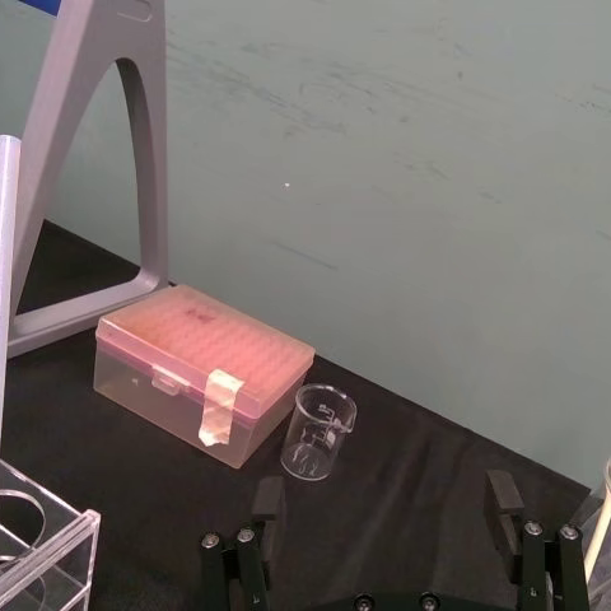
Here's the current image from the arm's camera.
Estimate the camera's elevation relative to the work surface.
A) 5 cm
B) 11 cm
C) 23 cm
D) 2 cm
C) 23 cm
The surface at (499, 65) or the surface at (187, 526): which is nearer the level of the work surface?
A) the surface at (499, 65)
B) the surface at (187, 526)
B) the surface at (187, 526)
